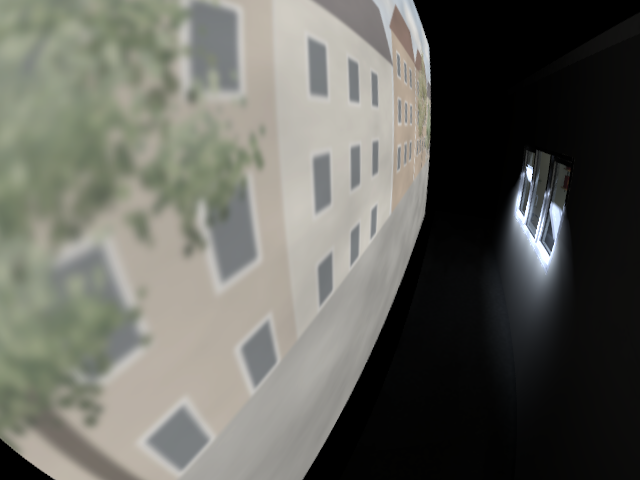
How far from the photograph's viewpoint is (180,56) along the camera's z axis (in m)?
0.388

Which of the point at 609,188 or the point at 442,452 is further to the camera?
the point at 442,452

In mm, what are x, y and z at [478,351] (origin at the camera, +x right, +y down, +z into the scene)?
(1710, 1203, 2416)

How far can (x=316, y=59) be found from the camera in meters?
0.823

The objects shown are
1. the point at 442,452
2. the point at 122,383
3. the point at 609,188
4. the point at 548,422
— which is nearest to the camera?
the point at 122,383

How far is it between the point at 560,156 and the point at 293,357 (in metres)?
2.730

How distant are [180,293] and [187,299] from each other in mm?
26

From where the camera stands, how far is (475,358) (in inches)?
92.07

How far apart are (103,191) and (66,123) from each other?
0.128 m

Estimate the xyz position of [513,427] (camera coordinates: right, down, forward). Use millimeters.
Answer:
(1670, 1618, 1521)

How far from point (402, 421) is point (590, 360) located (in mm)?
1526

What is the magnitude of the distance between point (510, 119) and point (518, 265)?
2675mm

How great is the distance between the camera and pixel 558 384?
1167 millimetres

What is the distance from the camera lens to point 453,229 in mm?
5409

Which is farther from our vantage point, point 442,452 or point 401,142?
point 401,142

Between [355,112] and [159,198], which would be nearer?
[159,198]

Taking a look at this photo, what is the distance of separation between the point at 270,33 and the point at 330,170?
59.4cm

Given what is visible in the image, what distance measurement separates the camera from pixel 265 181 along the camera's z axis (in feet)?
2.347

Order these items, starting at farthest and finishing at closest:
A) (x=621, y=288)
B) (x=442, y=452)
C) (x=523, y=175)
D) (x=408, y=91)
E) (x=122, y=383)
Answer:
(x=523, y=175), (x=408, y=91), (x=442, y=452), (x=621, y=288), (x=122, y=383)

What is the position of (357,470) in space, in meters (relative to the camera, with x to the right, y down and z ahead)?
(0.276, 1.694, 1.479)

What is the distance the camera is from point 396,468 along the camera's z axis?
1.456 meters

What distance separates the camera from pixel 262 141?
26.42 inches

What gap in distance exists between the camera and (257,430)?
0.851m
